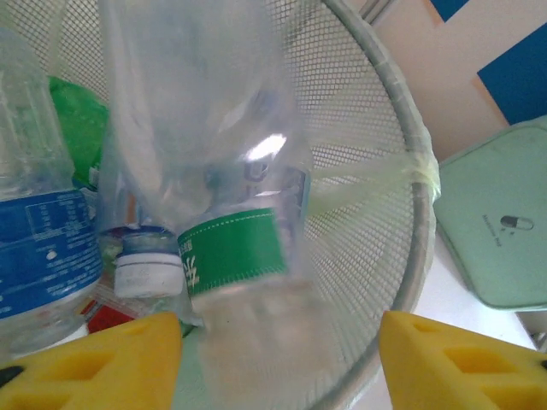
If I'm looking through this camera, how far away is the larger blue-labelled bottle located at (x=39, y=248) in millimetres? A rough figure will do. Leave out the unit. 136
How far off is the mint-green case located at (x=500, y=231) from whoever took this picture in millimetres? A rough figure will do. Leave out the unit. 499
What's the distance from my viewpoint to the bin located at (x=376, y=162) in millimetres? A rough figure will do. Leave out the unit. 192
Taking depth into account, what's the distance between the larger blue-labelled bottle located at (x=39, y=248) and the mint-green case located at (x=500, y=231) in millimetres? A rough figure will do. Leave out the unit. 567
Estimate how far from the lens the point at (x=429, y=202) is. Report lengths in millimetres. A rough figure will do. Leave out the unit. 166
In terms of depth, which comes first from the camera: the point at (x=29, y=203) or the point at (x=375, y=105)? point at (x=29, y=203)
